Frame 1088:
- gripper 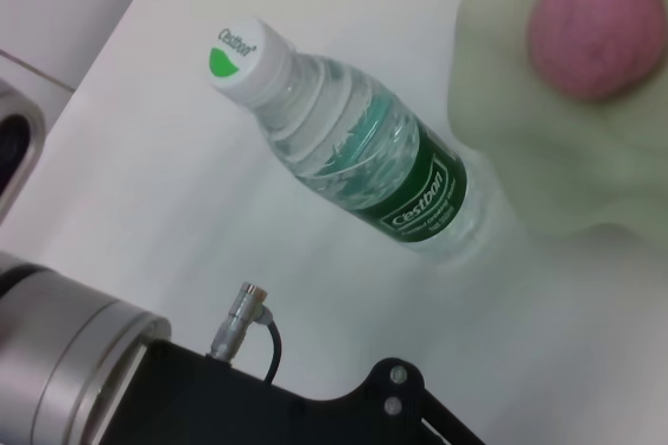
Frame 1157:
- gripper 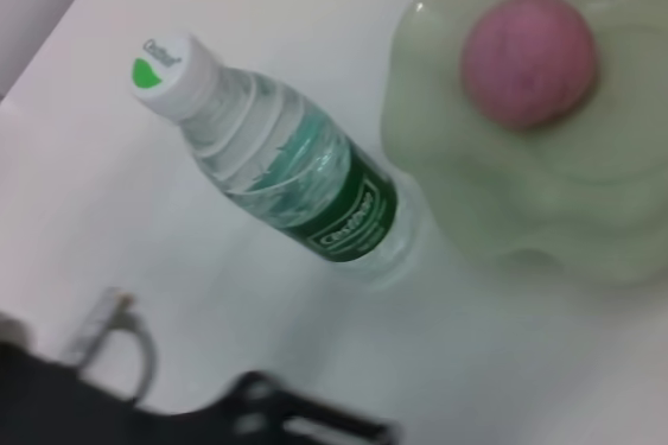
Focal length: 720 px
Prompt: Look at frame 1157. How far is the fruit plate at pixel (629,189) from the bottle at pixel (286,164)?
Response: ~16.7 cm.

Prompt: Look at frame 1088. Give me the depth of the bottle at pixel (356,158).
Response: ~31.6 cm.

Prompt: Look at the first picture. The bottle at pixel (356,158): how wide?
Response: ~5.8 cm.

